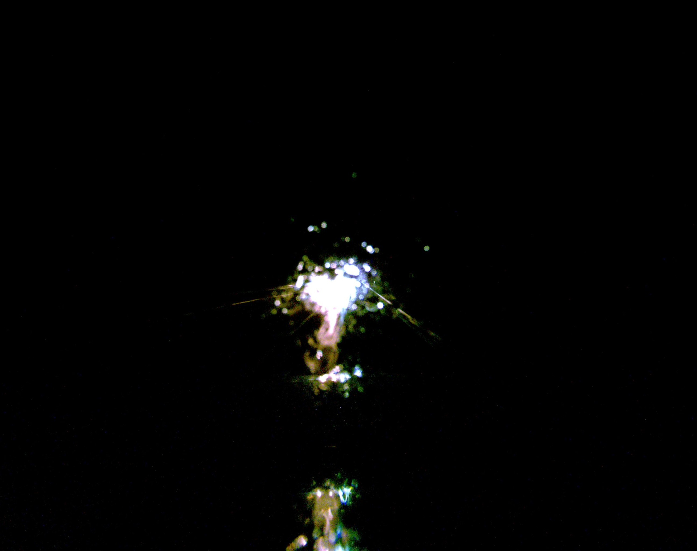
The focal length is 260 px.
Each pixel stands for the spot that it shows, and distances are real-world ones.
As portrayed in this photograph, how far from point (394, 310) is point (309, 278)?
1213 inches

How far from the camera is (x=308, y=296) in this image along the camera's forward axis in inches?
1388

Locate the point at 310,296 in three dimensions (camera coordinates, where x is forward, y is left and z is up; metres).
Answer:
(35.36, 5.86, -3.01)

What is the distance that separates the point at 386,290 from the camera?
22.3 meters

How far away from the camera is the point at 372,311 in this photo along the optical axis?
5755 cm

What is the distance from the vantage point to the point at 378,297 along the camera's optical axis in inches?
719

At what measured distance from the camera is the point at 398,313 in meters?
10.5

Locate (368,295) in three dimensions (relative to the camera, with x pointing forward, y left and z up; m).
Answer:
(57.91, -3.32, -4.79)

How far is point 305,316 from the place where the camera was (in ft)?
32.4

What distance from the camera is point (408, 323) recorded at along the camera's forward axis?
847cm

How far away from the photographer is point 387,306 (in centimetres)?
1329

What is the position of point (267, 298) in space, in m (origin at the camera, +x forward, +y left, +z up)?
(20.80, 6.89, -1.91)

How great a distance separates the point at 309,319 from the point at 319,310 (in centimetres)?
287

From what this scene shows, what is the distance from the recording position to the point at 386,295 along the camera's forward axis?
19136 mm
